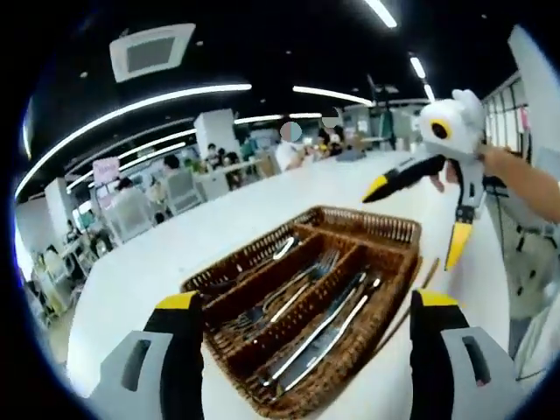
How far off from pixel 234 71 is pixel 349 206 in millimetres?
3329

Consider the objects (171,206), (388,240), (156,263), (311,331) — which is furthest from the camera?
(171,206)

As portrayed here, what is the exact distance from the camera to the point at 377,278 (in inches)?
9.71

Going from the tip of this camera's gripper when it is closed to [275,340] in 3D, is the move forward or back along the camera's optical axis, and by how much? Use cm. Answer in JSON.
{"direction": "forward", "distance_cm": 5.2}

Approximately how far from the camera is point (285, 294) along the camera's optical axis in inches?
10.13

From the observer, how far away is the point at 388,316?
0.608ft

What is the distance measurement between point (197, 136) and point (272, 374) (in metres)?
4.63

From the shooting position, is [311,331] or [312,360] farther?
[311,331]

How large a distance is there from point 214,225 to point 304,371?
54.9 centimetres

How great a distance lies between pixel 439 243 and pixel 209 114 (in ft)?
14.64

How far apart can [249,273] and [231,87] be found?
3.70 meters

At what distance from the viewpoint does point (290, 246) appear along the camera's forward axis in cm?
34.5

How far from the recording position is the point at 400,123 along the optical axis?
3.84m

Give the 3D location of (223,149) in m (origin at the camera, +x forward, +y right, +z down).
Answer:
(3.628, -1.610, -1.453)

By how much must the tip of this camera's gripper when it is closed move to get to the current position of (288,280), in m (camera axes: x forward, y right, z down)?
(0.164, -0.012, 0.054)

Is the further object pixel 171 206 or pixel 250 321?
pixel 171 206

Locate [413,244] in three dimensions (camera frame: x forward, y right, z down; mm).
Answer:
(233, 171, 42)

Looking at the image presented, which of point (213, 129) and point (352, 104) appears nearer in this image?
point (213, 129)

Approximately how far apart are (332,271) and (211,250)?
326 mm

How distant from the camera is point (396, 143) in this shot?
1565mm

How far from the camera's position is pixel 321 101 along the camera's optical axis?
13.752 feet

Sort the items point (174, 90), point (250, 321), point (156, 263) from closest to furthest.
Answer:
point (250, 321) < point (156, 263) < point (174, 90)

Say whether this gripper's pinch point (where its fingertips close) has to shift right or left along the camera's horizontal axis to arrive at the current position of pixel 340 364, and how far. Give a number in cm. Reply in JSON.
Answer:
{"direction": "right", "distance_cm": 3.8}

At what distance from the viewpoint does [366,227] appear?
36.8 cm

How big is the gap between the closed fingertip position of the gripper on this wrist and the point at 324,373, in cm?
11.2

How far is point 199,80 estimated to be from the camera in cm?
220.6

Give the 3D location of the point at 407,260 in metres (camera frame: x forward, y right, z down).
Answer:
(0.207, 0.144, 0.058)
